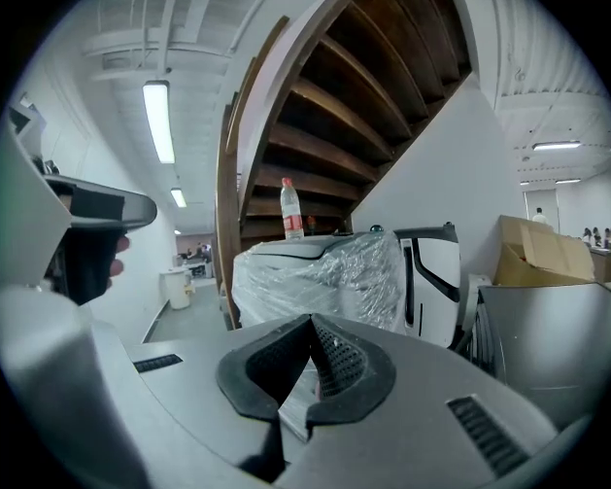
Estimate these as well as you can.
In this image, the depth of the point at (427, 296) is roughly 705 millimeters.
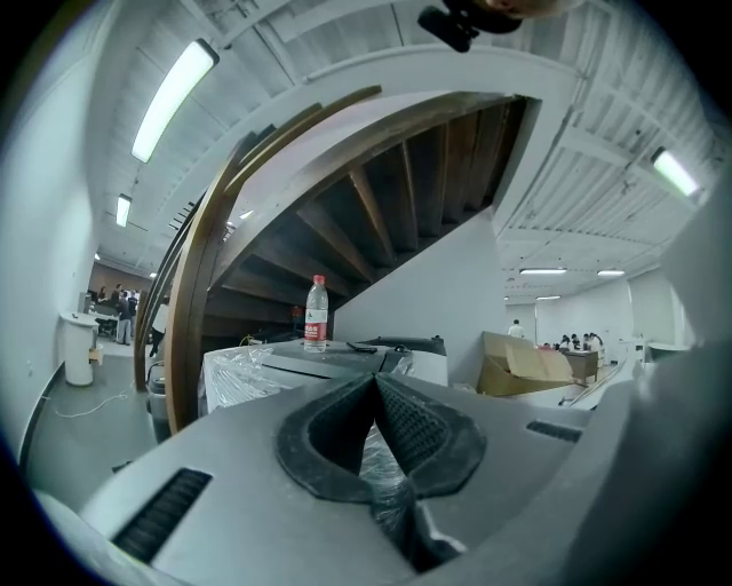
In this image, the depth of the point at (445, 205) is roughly 1329 millimeters.
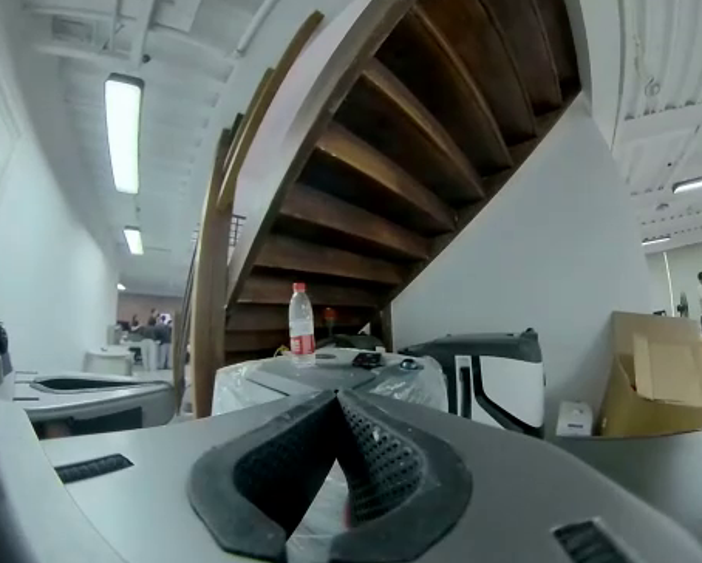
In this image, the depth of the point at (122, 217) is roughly 2212 millimeters.
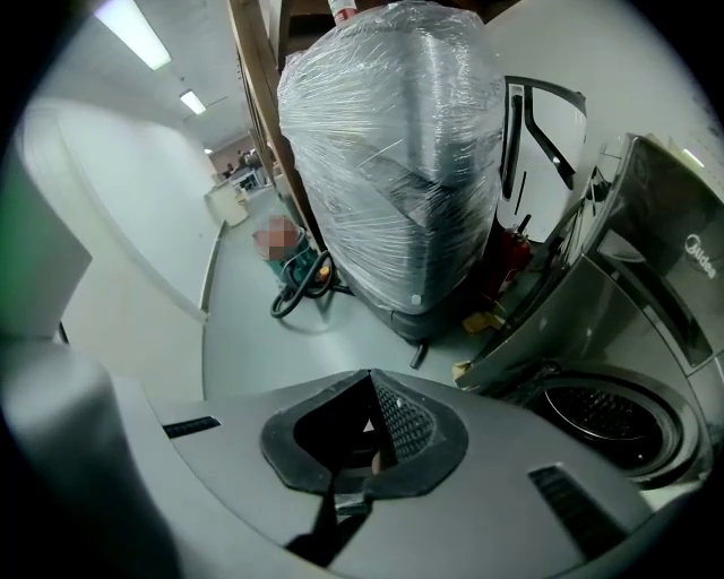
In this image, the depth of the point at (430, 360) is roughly 707 millimeters.
